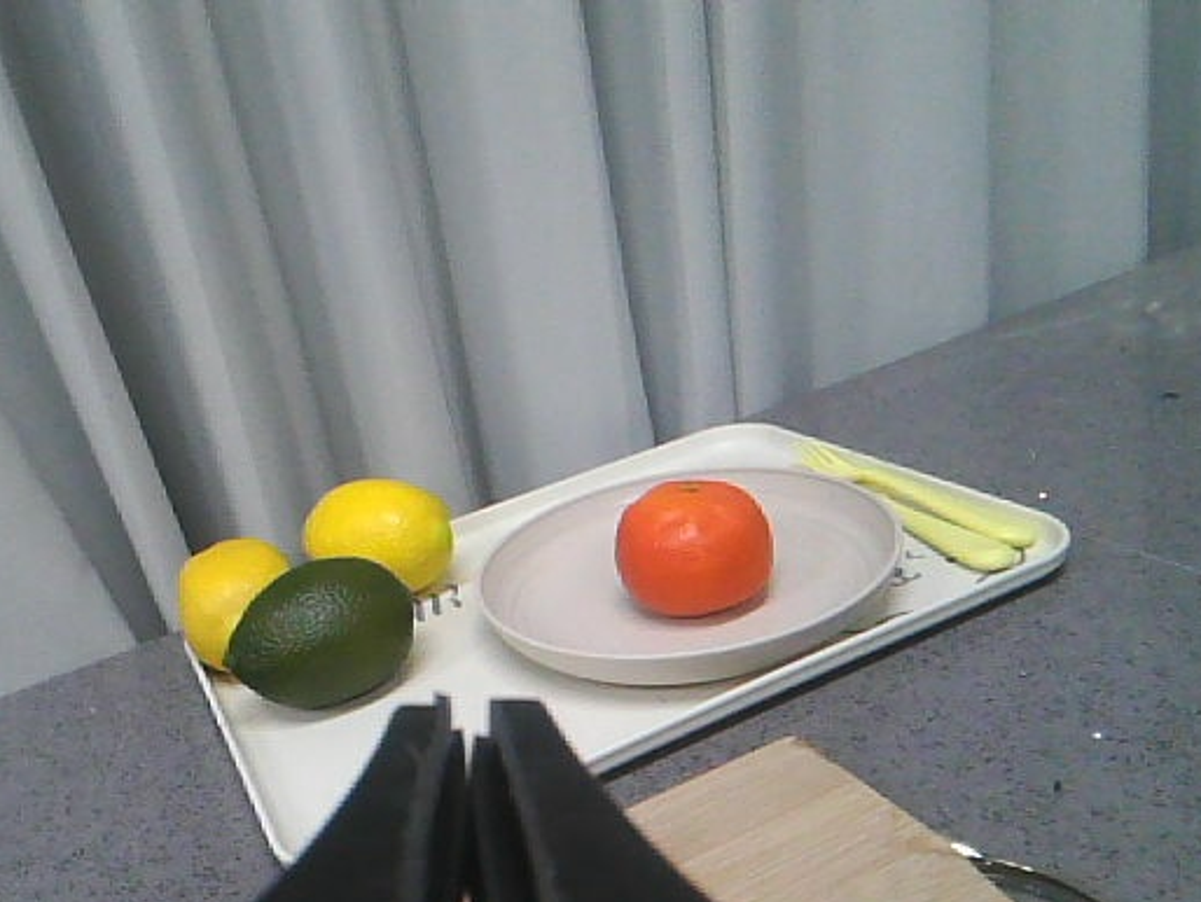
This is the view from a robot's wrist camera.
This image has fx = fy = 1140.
To pick up the dark green lime at x=321, y=636, how wide is it across? A rough figure will do. I'd estimate 8 centimeters.
farther from camera: the tray at x=302, y=760 or the wooden cutting board at x=783, y=840? The tray is the more distant one.
How much distance separates the camera from the dark green lime at x=321, y=636? A rough figure will do. The dark green lime at x=321, y=636 sits about 50 centimeters away.
